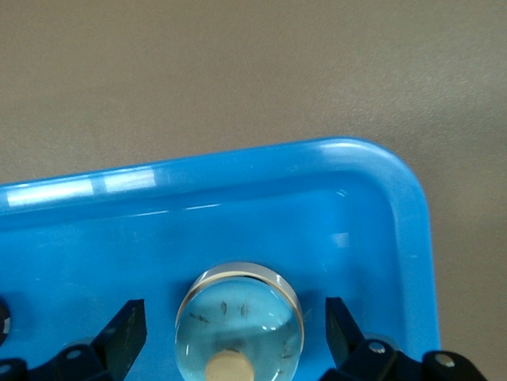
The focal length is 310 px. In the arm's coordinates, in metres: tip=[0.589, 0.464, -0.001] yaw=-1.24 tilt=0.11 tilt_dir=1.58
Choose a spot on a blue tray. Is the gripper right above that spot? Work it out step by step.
Blue tray: pixel (238, 162)
Spot straight below the gripper: (235, 303)
Error right in the image ≈ 0.008 m
Error up in the image ≈ 0.075 m
Image right, in the arm's axes = (cos(yaw), sin(yaw)) = (cos(-1.24), sin(-1.24)) = (0.325, -0.946)
Image up, in the arm's axes = (-sin(yaw), cos(yaw)) = (0.946, 0.325)
Move = error right × image right + error up × image up = 0.008 × (0.325, -0.946) + 0.075 × (0.946, 0.325) = (0.074, 0.017) m
Goal = tip + move = (0.589, 0.464) + (0.074, 0.017) = (0.663, 0.481) m
Length of the move = √(0.074² + 0.017²) = 0.076 m
Lined up (within 0.02 m)? 0.076 ≥ 0.02, so no
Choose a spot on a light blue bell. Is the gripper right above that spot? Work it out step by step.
Light blue bell: pixel (238, 317)
Spot straight below the gripper: (235, 303)
Error right in the image ≈ 0.006 m
Error up in the image ≈ 0.009 m (measured in the arm's xy plane; from this camera angle, the point appears below the landing spot)
Image right, in the arm's axes = (cos(yaw), sin(yaw)) = (cos(-1.24), sin(-1.24)) = (0.325, -0.946)
Image up, in the arm's axes = (-sin(yaw), cos(yaw)) = (0.946, 0.325)
Move = error right × image right + error up × image up = 0.006 × (0.325, -0.946) + 0.009 × (0.946, 0.325) = (0.010, -0.003) m
Goal = tip + move = (0.589, 0.464) + (0.010, -0.003) = (0.599, 0.461) m
Length of the move = √(0.010² + (-0.003)²) = 0.010 m
Lined up (within 0.02 m)? 0.010 < 0.02, so yes
